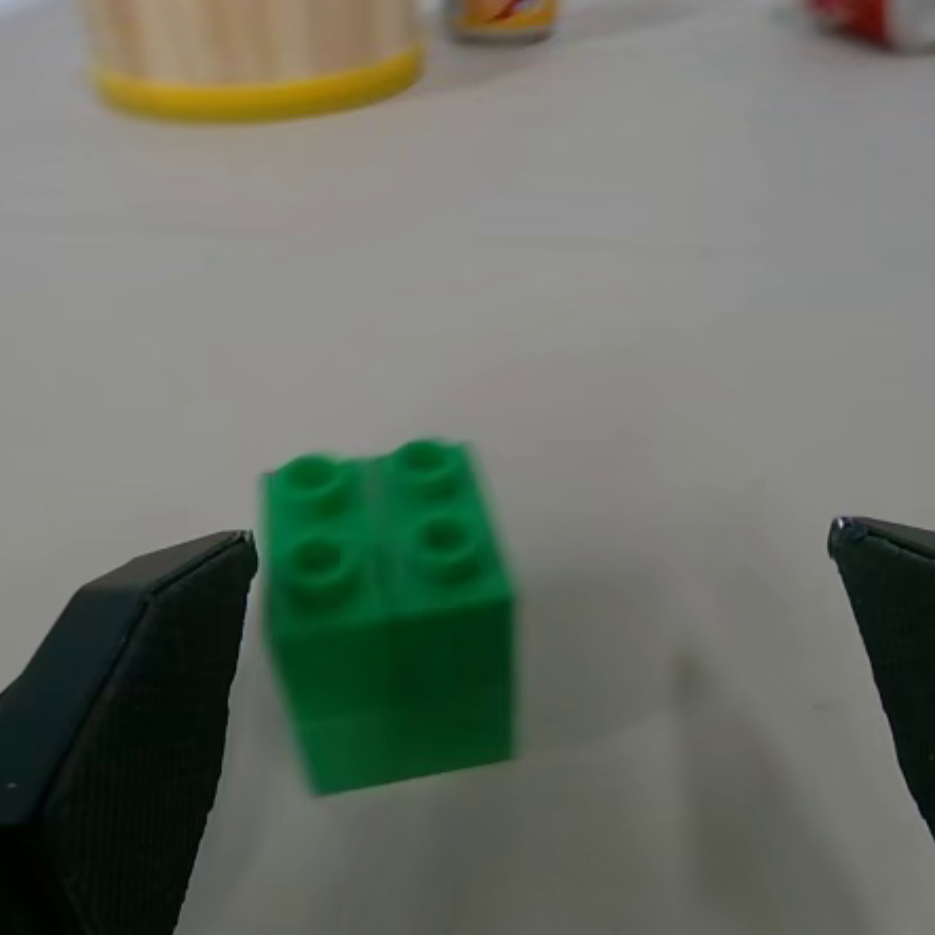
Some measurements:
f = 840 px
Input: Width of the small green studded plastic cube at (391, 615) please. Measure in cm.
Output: 3.1 cm.
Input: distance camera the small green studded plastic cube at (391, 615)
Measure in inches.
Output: 4.2 in.
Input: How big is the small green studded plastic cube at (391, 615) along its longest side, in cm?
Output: 4.9 cm.
